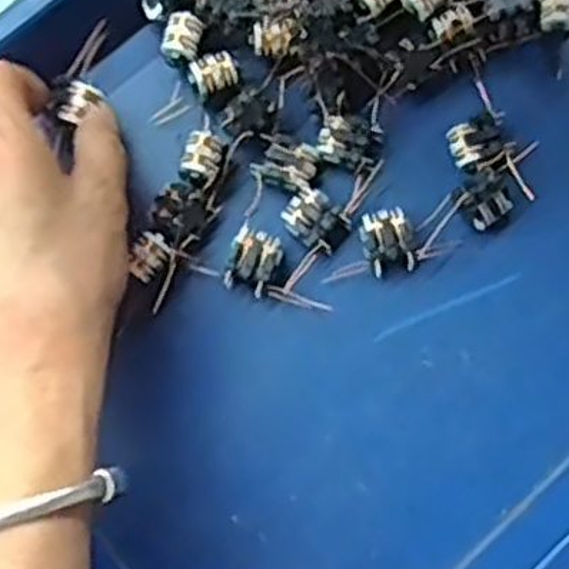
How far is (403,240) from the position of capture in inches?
14.35

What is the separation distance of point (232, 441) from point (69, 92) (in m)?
0.149

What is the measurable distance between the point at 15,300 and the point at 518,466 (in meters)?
0.194

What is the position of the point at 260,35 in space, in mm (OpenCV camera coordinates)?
(-9, -98, 372)

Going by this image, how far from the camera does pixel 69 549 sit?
0.937 ft

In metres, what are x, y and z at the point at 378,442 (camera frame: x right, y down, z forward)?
(0.037, 0.060, 0.365)

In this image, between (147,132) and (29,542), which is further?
(147,132)

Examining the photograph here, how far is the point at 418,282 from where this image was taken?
1.225 ft

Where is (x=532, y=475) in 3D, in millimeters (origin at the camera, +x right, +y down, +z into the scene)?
(95, 73, 359)

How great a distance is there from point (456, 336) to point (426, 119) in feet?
0.293

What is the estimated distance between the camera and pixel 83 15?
38.0 cm

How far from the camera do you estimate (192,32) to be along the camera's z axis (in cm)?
37.6

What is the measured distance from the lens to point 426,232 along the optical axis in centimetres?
36.9

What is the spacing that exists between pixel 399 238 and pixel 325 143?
4.9cm

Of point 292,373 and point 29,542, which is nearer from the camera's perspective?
point 29,542

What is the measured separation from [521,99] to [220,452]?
7.34 inches

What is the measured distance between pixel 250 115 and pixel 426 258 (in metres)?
0.089

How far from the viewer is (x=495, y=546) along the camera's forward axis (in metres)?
0.352

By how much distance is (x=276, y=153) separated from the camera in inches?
14.75

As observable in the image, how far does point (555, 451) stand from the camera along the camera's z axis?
0.361m
